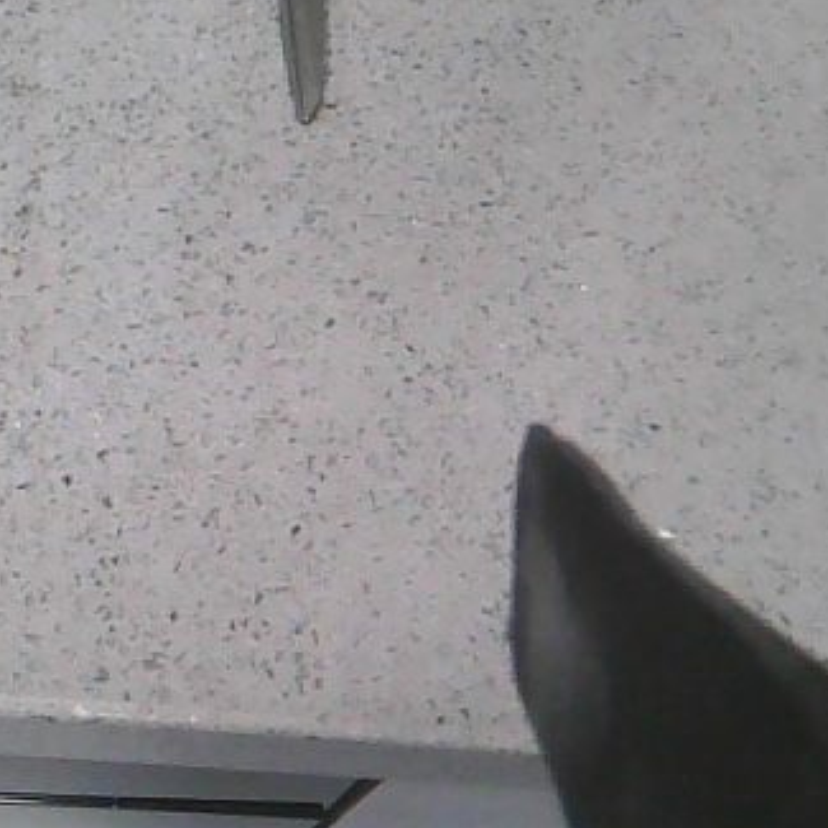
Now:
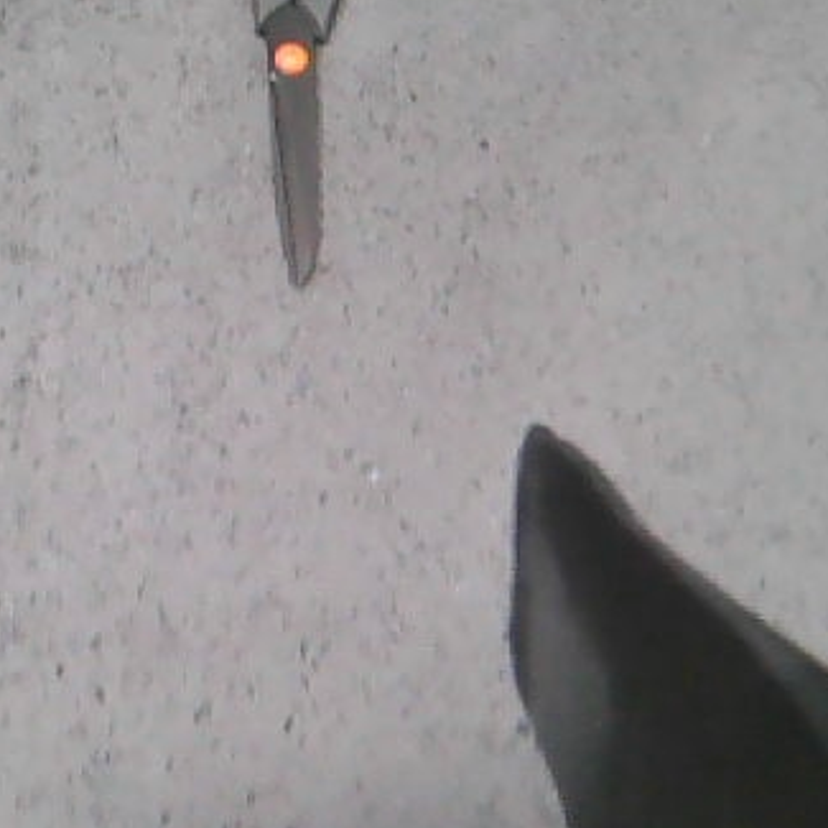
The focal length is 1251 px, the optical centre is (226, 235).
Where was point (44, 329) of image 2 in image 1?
[45, 161]
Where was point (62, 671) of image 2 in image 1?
[67, 485]
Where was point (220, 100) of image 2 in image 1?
out of view
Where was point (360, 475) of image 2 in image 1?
[368, 302]
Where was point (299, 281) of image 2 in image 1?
[304, 118]
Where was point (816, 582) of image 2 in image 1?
out of view
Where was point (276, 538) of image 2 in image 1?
[282, 362]
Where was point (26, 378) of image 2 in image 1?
[28, 208]
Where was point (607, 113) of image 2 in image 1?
out of view
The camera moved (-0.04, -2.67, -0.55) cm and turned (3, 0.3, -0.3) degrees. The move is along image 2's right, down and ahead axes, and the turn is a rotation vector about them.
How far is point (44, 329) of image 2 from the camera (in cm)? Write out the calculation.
In image 1: (45, 161)
Lens distortion: small
Without the rotation = (45, 161) rotated by (-3, -0.3, 0.3) degrees = (39, 226)
Disparity in y = 226 − 329 = -103 px
Pixels from centre = 226 − 235 = -9 px
Depth = (focal length × move down − pixels from centre × move ahead) / disparity = (1251 × (-2.67) − (-9) × (-0.55)) / (-103) = (-3340.17 − 4.95) / (-103) = -3345.12 / (-103) = 32.5 cm
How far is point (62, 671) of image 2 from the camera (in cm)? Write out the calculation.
In image 1: (67, 485)
Lens distortion: small
Without the rotation = (67, 485) rotated by (-3, -0.3, 0.3) degrees = (57, 553)
Disparity in y = 553 − 671 = -118 px
Pixels from centre = 553 − 235 = 318 px
Depth = (focal length × move down − pixels from centre × move ahead) / disparity = (1251 × (-2.67) − 318 × (-0.55)) / (-118) = (-3340.17 − (-174.9)) / (-118) = -3165.27 / (-118) = 26.8 cm
